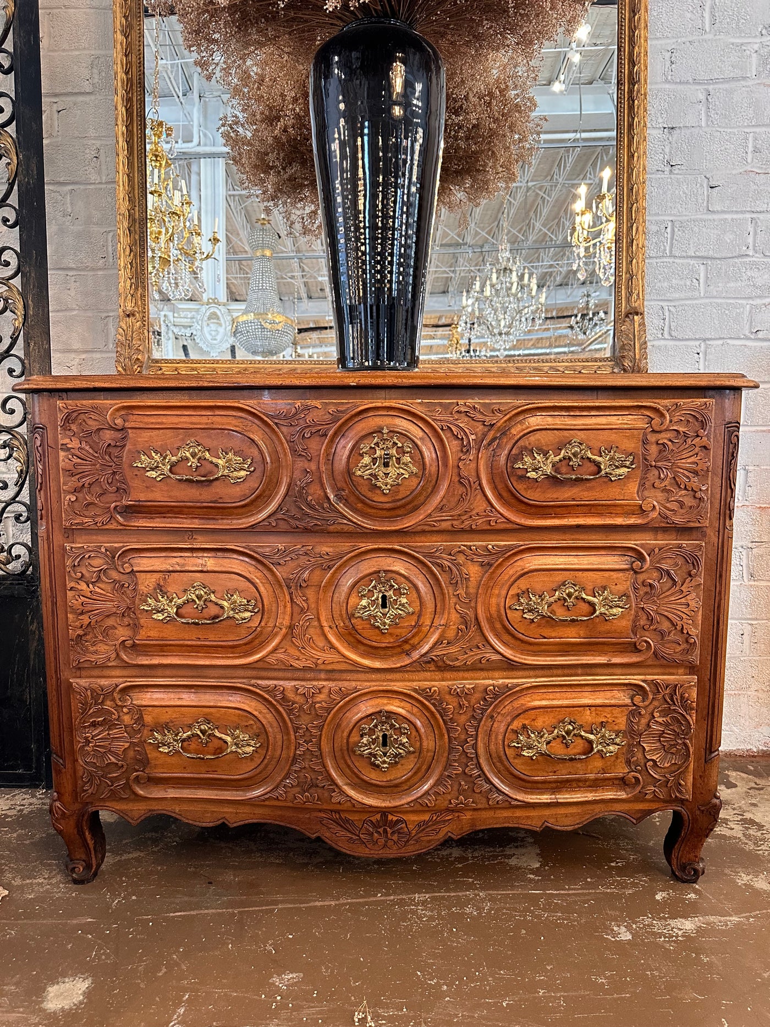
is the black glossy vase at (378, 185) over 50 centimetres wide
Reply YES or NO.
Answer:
NO.
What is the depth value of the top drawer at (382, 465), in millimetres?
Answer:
Around 1331 millimetres.
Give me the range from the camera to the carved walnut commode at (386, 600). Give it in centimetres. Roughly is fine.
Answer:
Around 137 centimetres.
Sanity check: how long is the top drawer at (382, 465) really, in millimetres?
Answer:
Around 1109 millimetres.
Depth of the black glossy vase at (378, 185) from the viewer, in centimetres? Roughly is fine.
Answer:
Around 139 centimetres.
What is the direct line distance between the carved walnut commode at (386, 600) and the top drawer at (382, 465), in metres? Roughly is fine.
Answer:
Around 0.24 metres.
